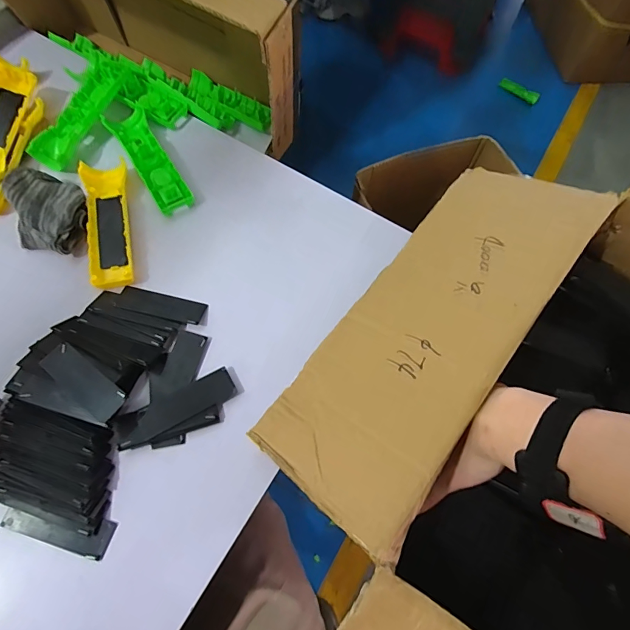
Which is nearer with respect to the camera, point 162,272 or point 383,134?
point 162,272

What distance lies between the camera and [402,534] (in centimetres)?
29.7

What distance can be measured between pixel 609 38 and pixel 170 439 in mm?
1958

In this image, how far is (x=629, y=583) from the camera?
31.5 cm

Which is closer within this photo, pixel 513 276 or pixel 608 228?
pixel 513 276

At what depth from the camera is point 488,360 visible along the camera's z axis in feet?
1.086

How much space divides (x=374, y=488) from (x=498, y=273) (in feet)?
0.730

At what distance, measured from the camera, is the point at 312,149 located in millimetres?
1440

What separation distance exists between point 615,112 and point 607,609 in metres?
1.897

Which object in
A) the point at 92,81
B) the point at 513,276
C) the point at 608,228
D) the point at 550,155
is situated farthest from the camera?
the point at 550,155

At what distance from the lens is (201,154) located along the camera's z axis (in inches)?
20.39

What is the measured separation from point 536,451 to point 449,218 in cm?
25.5

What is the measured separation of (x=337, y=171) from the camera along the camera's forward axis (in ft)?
4.756

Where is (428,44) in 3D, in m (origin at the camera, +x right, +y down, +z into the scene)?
(0.430, -1.028, 1.536)

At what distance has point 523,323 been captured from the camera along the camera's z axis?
340 mm

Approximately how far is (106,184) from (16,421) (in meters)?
0.280

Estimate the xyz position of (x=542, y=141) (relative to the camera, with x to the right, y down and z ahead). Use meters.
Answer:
(0.827, -0.632, 1.474)

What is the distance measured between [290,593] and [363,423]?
229mm

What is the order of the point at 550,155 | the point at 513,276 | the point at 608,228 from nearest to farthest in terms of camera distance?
the point at 513,276
the point at 608,228
the point at 550,155

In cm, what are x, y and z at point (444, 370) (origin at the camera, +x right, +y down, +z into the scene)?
(10.8, 4.6, 33.9)

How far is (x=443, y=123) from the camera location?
1.566 meters

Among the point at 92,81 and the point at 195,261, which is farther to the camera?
the point at 92,81

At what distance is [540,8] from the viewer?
1.652 m
